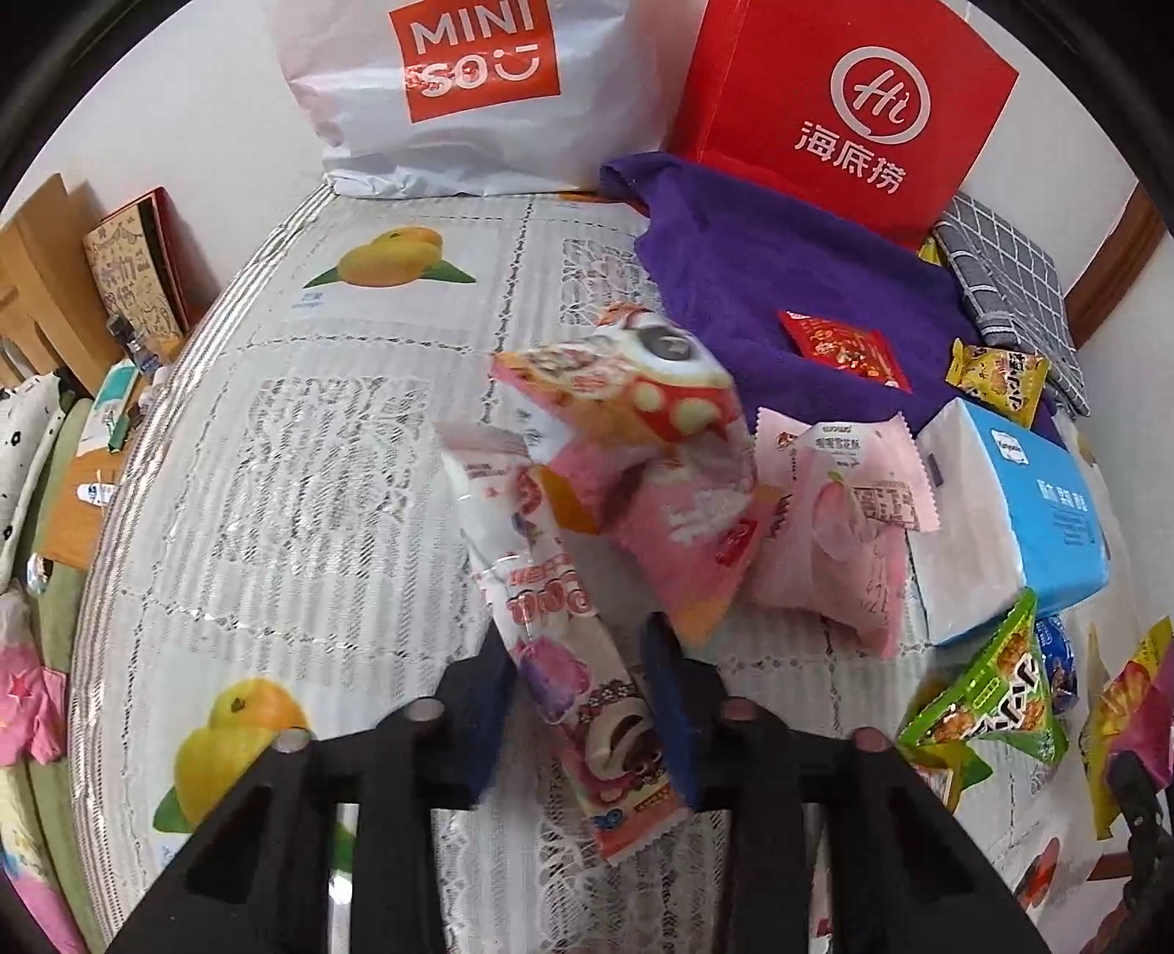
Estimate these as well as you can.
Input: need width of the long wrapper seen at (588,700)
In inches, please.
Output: 0.9
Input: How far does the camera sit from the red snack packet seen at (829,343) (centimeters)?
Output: 18.1
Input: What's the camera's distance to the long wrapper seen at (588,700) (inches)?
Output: 3.8
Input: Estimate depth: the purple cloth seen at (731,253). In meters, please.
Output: 0.238
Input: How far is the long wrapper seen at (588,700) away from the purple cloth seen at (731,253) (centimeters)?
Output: 26.5
